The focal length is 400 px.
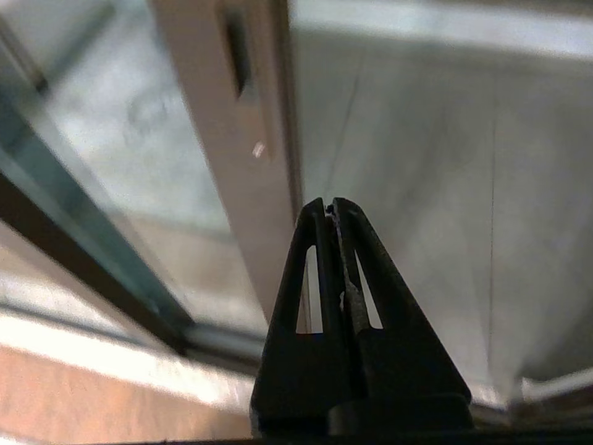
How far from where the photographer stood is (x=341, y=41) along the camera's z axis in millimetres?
1836

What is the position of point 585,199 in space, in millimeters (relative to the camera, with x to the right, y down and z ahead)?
(1034, -81, 1399)

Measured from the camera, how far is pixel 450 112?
1609mm

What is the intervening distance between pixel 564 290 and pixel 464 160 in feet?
1.862

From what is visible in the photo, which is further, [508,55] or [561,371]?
[508,55]

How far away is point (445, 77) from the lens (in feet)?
5.538

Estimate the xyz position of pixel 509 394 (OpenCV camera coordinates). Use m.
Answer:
(0.620, 0.501, 1.140)

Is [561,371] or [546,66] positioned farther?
[546,66]

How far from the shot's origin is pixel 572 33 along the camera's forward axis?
166.9 centimetres

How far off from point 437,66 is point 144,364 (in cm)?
164.9

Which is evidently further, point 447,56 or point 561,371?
point 447,56

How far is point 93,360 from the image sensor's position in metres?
1.280

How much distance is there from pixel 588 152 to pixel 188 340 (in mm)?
1602

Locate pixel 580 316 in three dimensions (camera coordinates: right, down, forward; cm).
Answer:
(89.0, 29.4, 122.5)

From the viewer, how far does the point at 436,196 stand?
1.454 metres

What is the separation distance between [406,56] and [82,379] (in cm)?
177.8

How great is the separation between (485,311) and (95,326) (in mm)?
1288

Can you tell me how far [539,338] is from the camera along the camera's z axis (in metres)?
1.205

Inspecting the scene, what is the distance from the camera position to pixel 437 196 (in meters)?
1.451

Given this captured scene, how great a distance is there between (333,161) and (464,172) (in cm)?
49.6

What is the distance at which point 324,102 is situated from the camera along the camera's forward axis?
168.7cm
